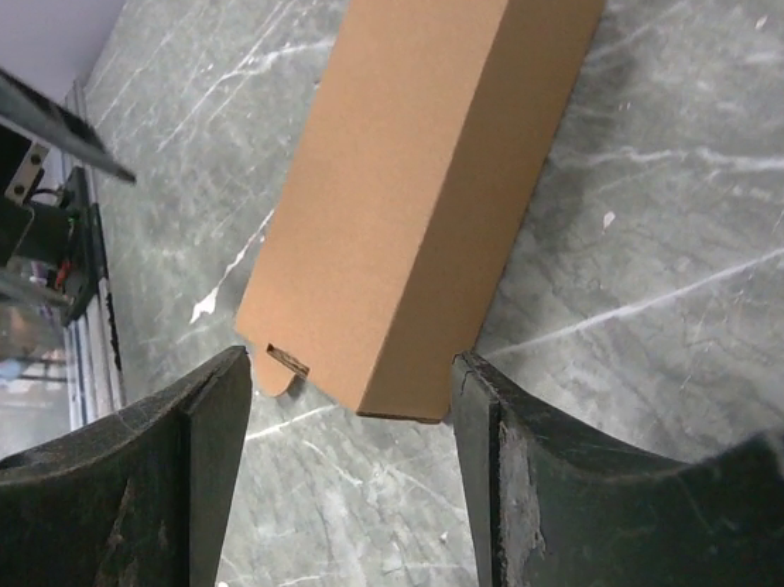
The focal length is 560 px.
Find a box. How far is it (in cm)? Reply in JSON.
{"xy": [451, 75], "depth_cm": 19.3}
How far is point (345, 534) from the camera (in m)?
0.251
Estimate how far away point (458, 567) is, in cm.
20.8
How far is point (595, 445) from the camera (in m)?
0.080
